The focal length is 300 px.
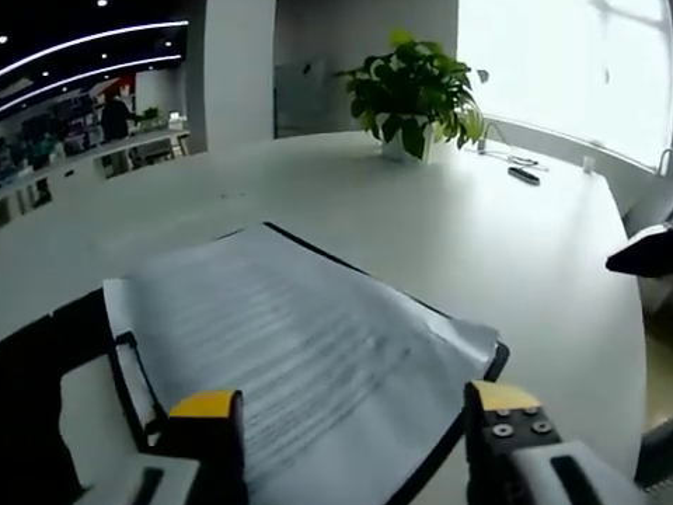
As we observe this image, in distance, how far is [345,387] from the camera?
15.8 cm

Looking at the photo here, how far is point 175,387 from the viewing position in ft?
0.490

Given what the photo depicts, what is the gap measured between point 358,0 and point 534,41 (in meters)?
1.842

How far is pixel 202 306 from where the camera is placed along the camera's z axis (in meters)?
0.218

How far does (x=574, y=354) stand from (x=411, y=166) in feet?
1.971

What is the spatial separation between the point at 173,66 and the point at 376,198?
669.1cm

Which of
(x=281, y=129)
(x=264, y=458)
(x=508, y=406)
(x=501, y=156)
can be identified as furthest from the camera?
(x=281, y=129)

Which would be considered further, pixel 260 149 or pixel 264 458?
pixel 260 149

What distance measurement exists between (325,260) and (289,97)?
3.426 metres

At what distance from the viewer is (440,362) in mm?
167

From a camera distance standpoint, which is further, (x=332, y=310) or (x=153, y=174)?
(x=153, y=174)

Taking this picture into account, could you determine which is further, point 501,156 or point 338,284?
point 501,156

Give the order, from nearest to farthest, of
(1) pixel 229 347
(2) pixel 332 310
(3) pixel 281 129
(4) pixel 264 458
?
1. (4) pixel 264 458
2. (1) pixel 229 347
3. (2) pixel 332 310
4. (3) pixel 281 129

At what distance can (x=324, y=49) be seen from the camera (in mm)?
2705

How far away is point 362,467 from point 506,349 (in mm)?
142

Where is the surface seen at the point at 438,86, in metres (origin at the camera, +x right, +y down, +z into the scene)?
(0.230, -0.387, 0.578)

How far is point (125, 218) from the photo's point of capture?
42.1 centimetres

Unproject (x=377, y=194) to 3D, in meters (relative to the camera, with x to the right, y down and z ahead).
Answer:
(0.069, -0.099, 0.490)

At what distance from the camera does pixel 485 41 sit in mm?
1642

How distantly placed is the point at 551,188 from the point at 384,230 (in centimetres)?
61.4

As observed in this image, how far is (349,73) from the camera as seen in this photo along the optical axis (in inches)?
25.81

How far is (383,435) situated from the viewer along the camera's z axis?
0.129 metres

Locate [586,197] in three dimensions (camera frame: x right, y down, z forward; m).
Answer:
(0.724, -0.165, 0.619)
